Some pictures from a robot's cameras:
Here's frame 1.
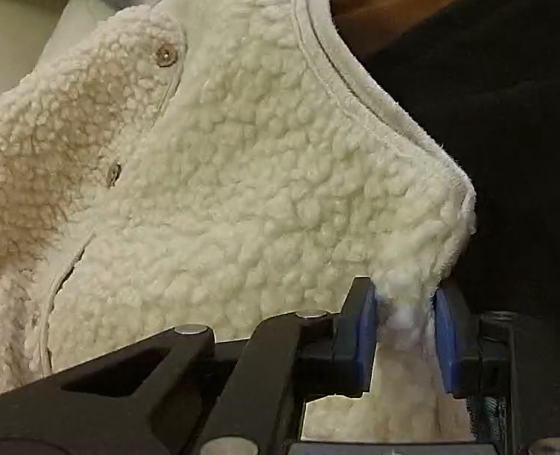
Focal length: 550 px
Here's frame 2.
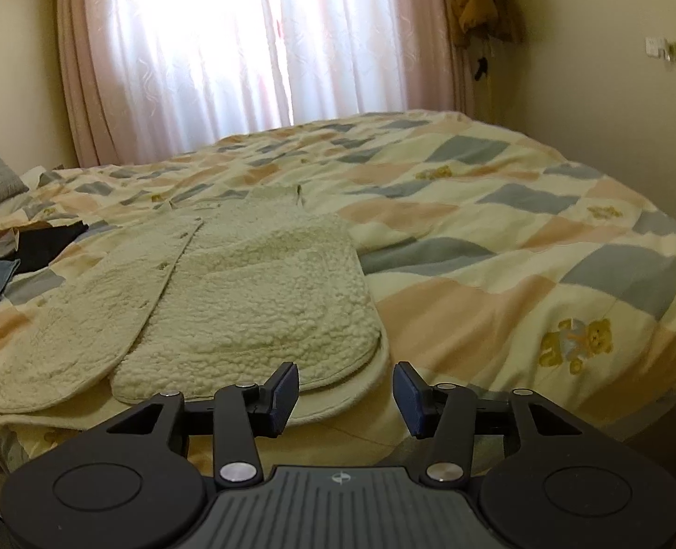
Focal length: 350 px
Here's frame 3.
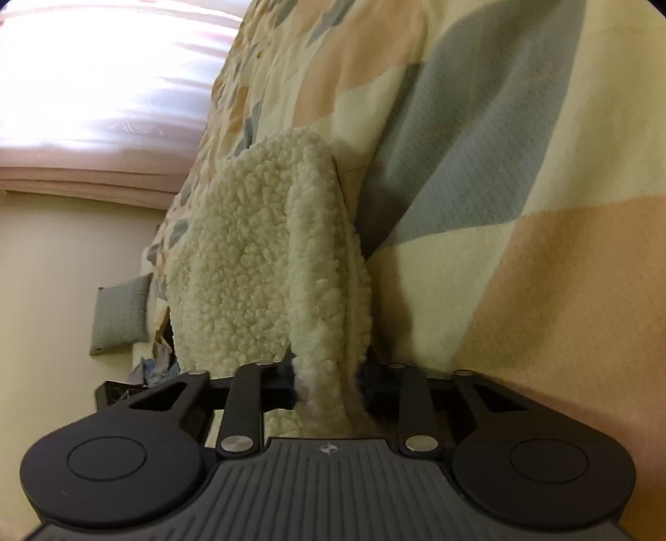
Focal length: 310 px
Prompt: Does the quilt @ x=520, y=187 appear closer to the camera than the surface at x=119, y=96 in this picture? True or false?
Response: True

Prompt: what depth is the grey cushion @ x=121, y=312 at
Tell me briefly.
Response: Roughly 134.6 centimetres.

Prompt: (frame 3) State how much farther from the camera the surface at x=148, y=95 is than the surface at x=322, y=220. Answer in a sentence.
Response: That's about 127.3 centimetres.

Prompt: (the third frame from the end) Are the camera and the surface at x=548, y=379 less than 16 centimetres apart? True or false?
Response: True

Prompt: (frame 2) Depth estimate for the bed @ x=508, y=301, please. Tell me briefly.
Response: Depth: 28.1 centimetres.

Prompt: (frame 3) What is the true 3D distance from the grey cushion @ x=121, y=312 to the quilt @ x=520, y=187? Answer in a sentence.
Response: It's about 171.8 centimetres.

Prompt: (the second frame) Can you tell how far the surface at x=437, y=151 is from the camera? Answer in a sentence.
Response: The depth is 75.4 centimetres.

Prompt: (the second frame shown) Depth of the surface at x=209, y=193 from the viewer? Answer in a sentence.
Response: It's roughly 73.5 centimetres from the lens.

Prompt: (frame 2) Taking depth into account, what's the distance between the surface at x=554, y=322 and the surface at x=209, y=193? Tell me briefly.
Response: Roughly 70.7 centimetres.

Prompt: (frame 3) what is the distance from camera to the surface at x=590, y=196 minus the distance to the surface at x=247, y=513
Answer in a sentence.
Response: It's 2.2 centimetres farther away.

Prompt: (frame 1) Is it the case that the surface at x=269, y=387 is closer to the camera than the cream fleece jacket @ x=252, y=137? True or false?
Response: True

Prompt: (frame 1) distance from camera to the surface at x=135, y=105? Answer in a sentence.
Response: I'd say 32.8 centimetres.

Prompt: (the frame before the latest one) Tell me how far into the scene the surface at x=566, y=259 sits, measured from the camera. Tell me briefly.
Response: Depth: 31.4 centimetres.

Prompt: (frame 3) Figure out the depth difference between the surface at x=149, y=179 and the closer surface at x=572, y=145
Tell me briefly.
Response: By about 179.0 centimetres.

